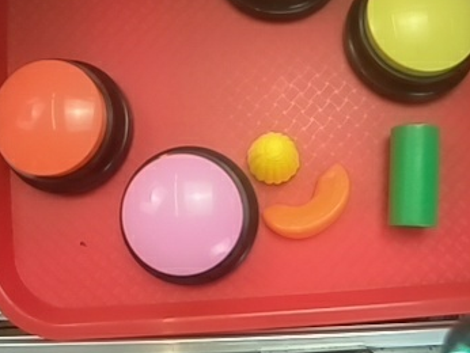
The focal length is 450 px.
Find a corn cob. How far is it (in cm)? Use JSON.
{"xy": [275, 159], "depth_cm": 27.3}
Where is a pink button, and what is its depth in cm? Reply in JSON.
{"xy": [188, 213], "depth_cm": 25.6}
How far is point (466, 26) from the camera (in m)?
0.261
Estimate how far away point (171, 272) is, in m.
0.258
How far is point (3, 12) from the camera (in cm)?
28.8
